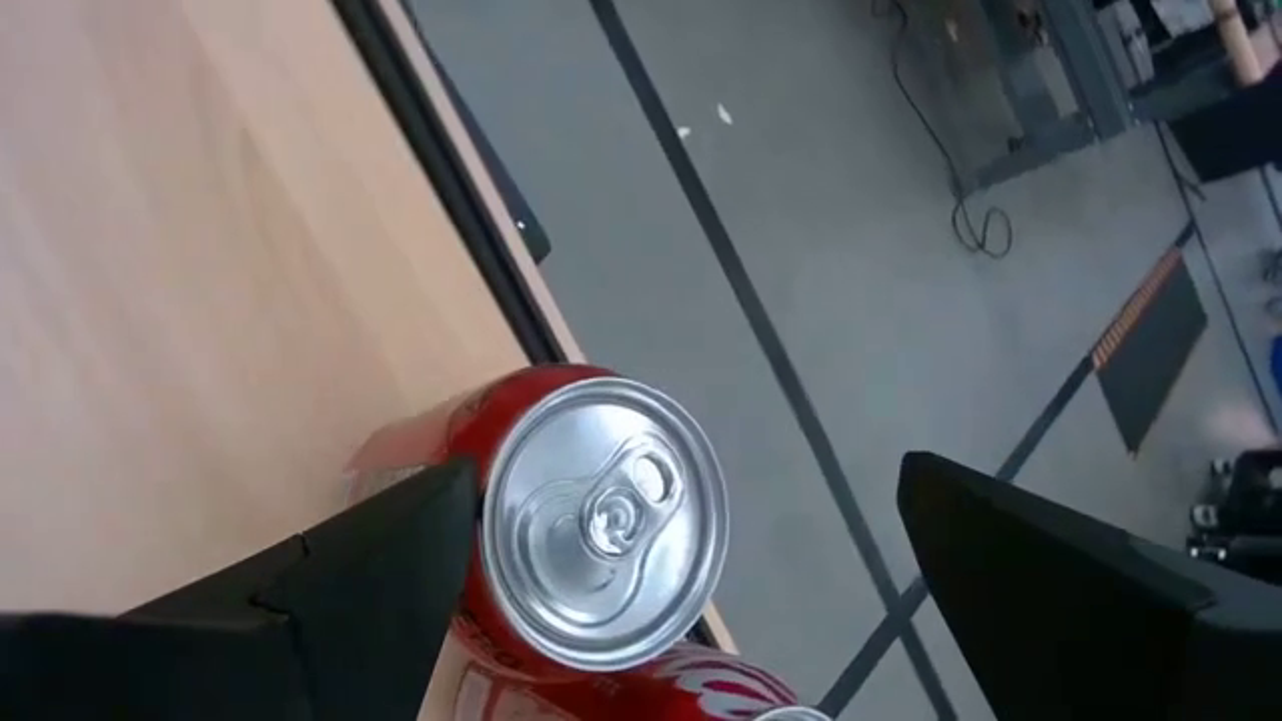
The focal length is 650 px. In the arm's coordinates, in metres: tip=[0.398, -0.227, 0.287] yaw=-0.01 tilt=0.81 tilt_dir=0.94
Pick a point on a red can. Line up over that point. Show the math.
Red can: at (593, 525)
Going straight down, the gripper lands at: (628, 483)
Offset right in the image ≈ -0.008 m
Offset up in the image ≈ -0.008 m
Image right, in the arm's axes = (cos(yaw), sin(yaw)) = (cos(-0.01), sin(-0.01)) = (1.000, -0.010)
Image up, in the arm's axes = (-sin(yaw), cos(yaw)) = (0.010, 1.000)
Move = offset right × image right + offset up × image up = -0.008 × (1.000, -0.010) + (-0.008) × (0.010, 1.000) = (-0.008, -0.008) m
New position = tip + move = (0.398, -0.227) + (-0.008, -0.008) = (0.390, -0.235) m
Length of the move = √((-0.008)² + (-0.008)²) = 0.011 m
Lined up before the move (within 0.02 m)? 0.011 < 0.02, so yes
